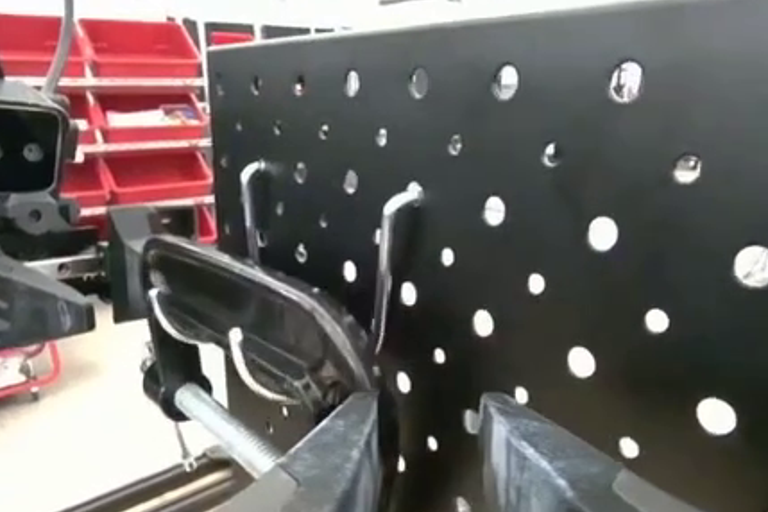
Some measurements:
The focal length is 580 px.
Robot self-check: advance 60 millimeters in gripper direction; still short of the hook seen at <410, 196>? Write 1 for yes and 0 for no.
0
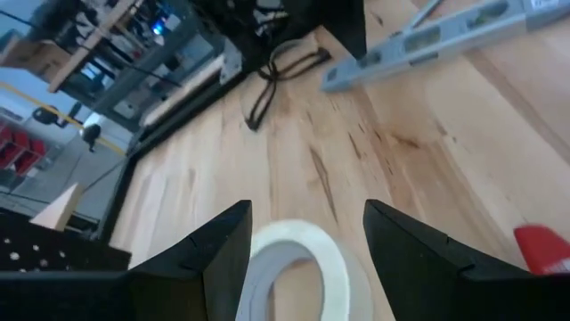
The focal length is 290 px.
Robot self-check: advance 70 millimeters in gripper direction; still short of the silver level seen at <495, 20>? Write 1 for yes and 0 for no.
1
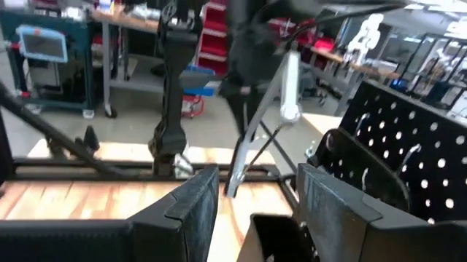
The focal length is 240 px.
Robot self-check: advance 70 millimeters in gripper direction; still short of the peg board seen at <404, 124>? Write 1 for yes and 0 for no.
1
